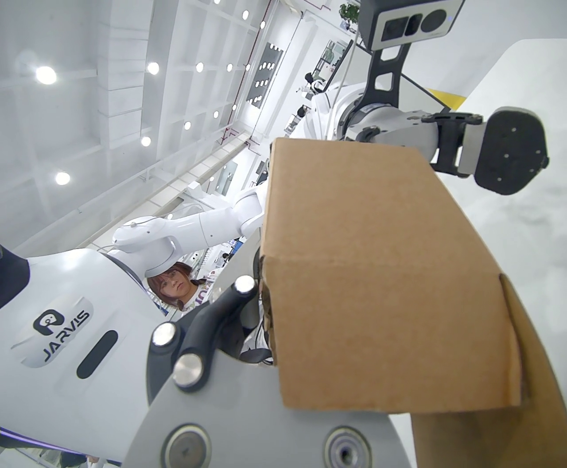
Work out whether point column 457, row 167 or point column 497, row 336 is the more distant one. Point column 457, row 167 lies farther out.
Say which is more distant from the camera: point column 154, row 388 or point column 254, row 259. Point column 254, row 259 is more distant.
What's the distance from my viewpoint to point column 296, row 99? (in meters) About 5.89 metres.
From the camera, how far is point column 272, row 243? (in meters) Depth: 0.07 metres.
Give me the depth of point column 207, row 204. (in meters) Maybe 5.93 metres.
